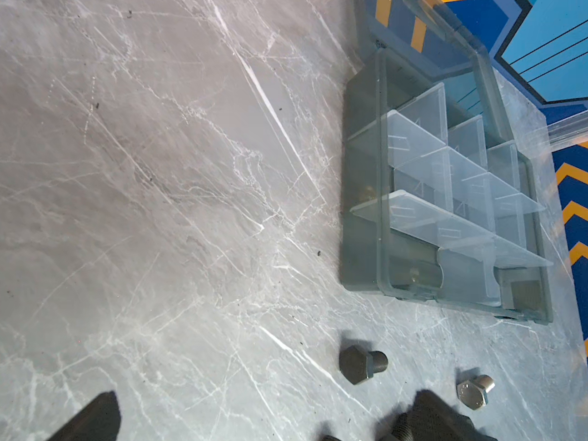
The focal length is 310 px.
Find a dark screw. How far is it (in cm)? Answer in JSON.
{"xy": [361, 362], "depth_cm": 22.8}
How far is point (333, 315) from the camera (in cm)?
24.8
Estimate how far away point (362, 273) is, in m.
0.232
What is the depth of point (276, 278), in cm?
22.6
